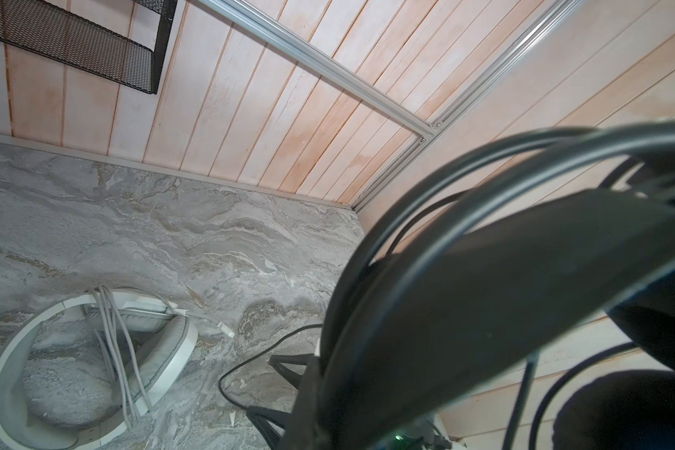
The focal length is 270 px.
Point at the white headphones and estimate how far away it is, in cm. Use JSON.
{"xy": [146, 313], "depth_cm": 38.4}
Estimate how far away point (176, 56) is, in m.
0.50
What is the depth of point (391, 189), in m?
0.99
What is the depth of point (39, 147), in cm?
50.7
